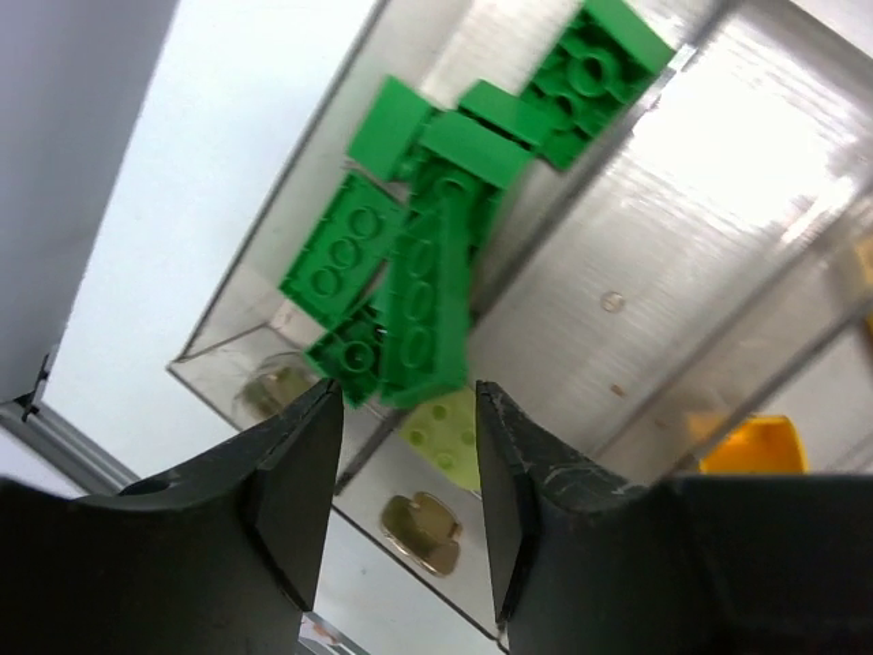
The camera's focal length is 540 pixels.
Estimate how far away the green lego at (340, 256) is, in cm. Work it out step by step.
True span ≈ 6.3 cm
Opposite edges: (307, 310), (381, 191)
Span in the image = √((381 - 307)² + (310 - 191)²) = 140 px
Depth = focal length · true span / span in the image = 540 · 6.3 / 140 = 24.3 cm
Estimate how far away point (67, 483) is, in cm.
32.5
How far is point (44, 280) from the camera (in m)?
0.315
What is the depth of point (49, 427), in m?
0.339
